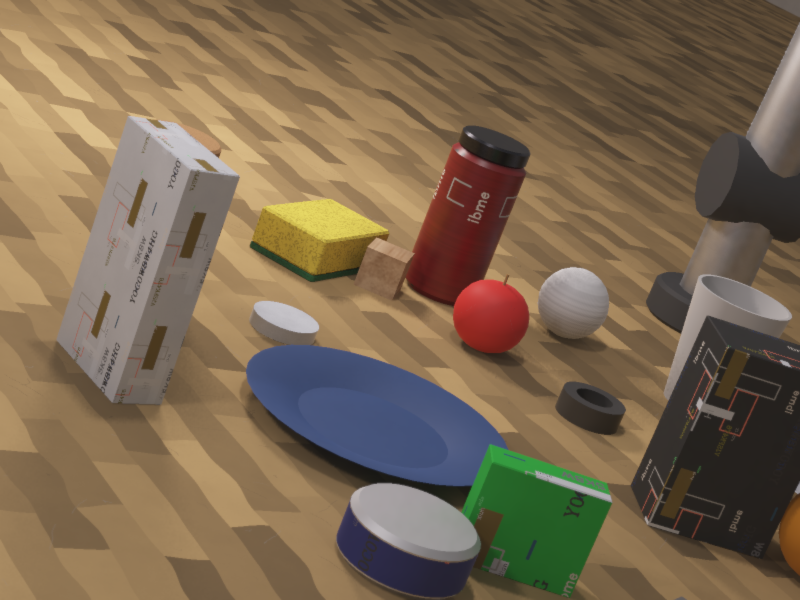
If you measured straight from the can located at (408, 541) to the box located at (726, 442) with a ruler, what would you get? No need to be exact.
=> 1 ft
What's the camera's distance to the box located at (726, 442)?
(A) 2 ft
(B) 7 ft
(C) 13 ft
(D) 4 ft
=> D
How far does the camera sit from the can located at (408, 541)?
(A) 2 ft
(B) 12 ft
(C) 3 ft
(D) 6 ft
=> C
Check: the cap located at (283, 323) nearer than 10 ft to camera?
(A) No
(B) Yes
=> B
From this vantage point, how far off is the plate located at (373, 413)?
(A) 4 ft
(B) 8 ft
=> A
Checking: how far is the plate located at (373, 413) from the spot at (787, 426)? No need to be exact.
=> 1 ft
